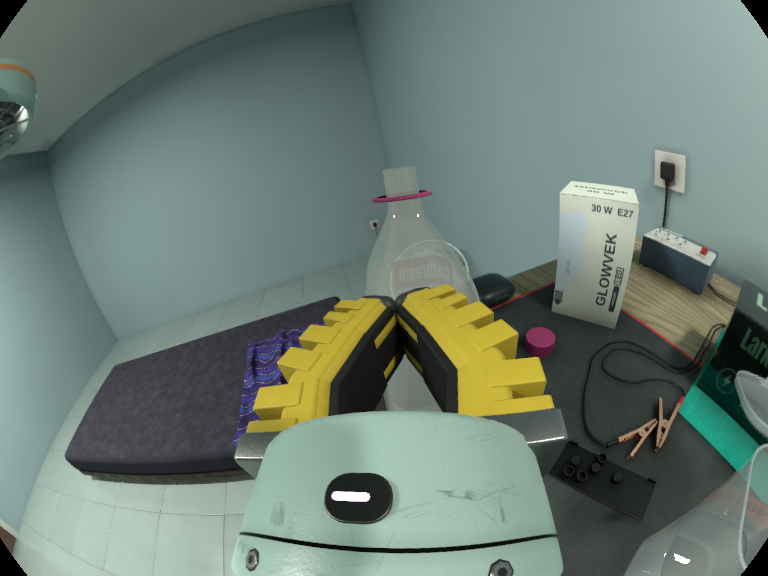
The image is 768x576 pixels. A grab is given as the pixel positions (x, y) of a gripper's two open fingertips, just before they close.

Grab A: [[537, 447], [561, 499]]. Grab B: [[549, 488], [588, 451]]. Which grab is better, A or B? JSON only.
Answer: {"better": "B", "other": "misses"}

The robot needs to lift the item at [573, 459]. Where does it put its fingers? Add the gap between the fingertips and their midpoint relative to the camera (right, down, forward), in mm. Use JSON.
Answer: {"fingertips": [[556, 442], [590, 505]], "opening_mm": 67, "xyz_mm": [150, 147, 147]}

